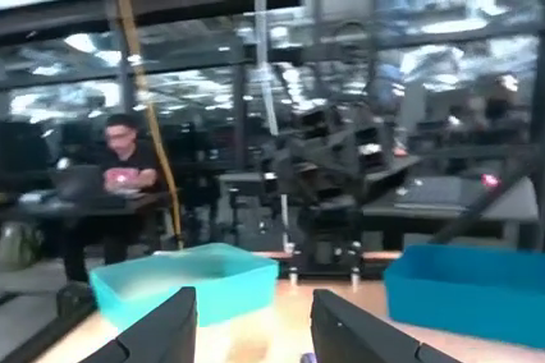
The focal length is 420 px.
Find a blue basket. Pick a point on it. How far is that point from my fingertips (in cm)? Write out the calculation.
Where the fingertips would meet: pixel (252, 306), depth ≈ 11.0 cm
Blue basket: pixel (205, 269), depth ≈ 76.2 cm
Ahead = object depth - fingertip depth = 76.2 - 11.0 = 65.2 cm
Right of the fingertips ≈ -2.5 cm
Down from the fingertips ≈ 4.5 cm
Straight-line distance = sqrt(ahead^2 + right^2 + down^2) = sqrt(65.2^2 + (-2.5)^2 + 4.5^2) = 65.4 cm
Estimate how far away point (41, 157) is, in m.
3.77
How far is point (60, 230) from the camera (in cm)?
254.9
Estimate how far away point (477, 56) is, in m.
2.61
